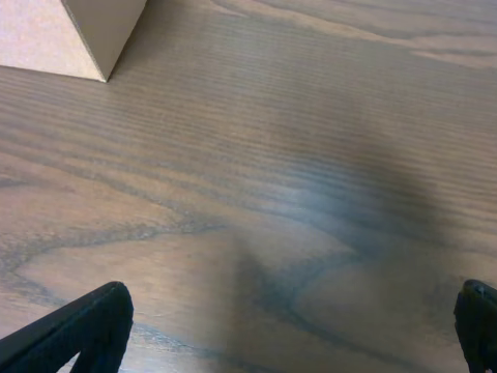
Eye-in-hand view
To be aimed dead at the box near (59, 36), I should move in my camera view up.
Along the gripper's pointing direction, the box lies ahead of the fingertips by 151mm.
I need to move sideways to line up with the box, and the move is 143mm left.
